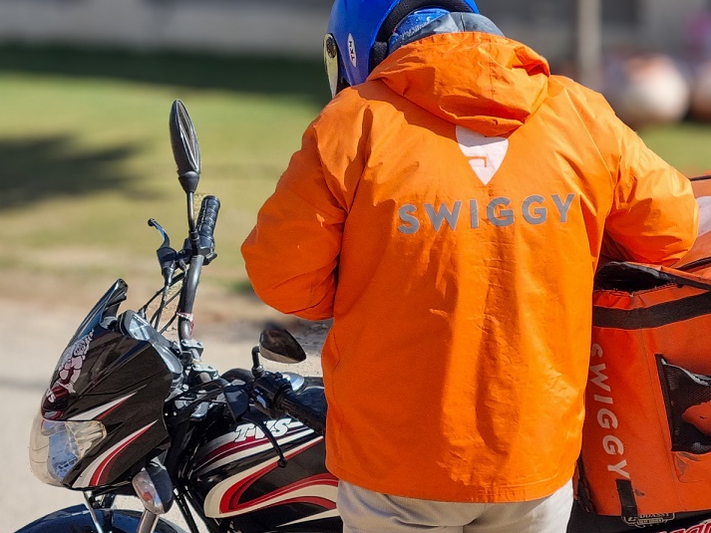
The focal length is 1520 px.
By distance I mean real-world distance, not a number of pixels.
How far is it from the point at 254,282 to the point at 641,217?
27.1 inches

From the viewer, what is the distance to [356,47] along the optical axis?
2927 millimetres

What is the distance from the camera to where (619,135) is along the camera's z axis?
2.64 meters

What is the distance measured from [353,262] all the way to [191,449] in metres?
0.71

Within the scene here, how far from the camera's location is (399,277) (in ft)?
8.36

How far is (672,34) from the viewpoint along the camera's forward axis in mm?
14722

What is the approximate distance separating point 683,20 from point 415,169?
12.7m

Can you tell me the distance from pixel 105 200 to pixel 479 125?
7.25m

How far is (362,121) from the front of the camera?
2561mm

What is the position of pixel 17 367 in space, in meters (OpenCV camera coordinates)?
(-1.40, 0.42, 6.39)

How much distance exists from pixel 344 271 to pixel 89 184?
773cm

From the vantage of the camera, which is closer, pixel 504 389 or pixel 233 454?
pixel 504 389

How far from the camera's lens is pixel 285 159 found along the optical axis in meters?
10.6

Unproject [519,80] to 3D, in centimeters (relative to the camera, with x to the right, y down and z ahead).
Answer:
(28, -32, 256)

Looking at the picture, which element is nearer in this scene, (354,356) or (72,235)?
(354,356)

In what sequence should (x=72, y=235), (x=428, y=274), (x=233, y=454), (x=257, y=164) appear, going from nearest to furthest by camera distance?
(x=428, y=274)
(x=233, y=454)
(x=72, y=235)
(x=257, y=164)

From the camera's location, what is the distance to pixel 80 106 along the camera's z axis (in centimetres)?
1337

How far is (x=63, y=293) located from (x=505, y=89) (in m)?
5.29

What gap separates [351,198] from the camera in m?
2.56

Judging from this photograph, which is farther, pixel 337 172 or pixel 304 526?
pixel 304 526

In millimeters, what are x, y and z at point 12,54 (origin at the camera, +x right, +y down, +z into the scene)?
(-3805, -2359, 17034)

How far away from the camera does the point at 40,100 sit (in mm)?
13763

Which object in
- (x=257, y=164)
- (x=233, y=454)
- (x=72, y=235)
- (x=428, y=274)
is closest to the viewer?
(x=428, y=274)
